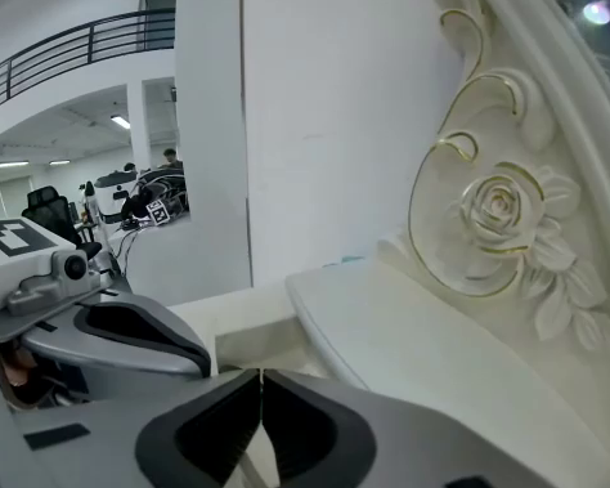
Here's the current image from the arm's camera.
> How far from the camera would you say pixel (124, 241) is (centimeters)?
57.3 cm
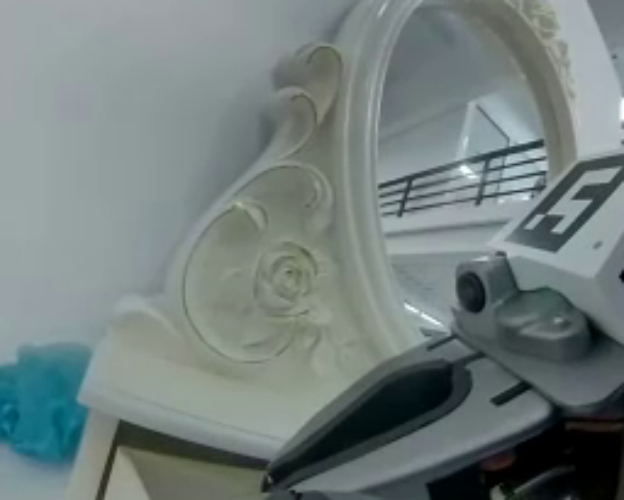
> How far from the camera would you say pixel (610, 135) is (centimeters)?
82.1 cm
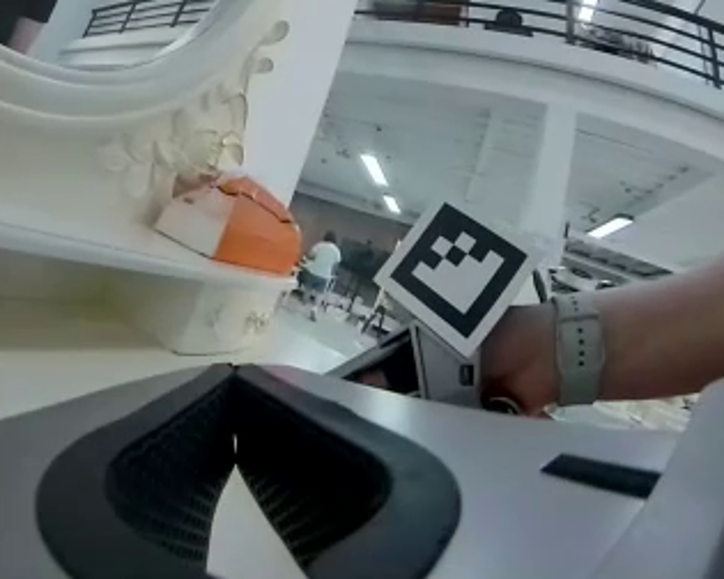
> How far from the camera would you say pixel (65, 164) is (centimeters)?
19.4 cm
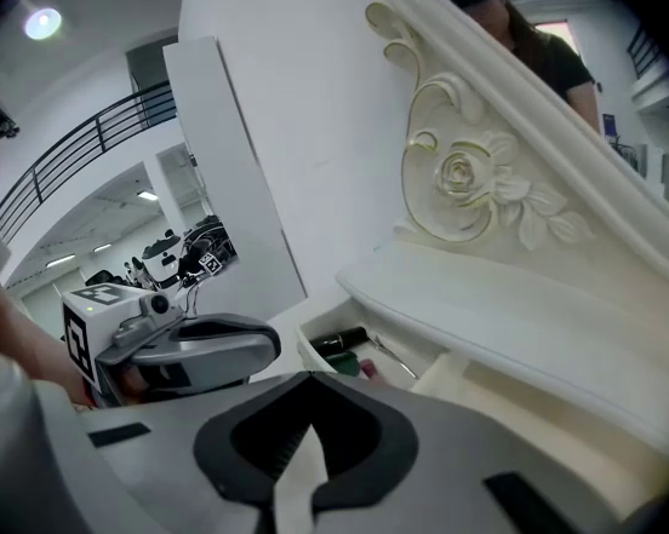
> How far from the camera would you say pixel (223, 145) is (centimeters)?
63.6 cm
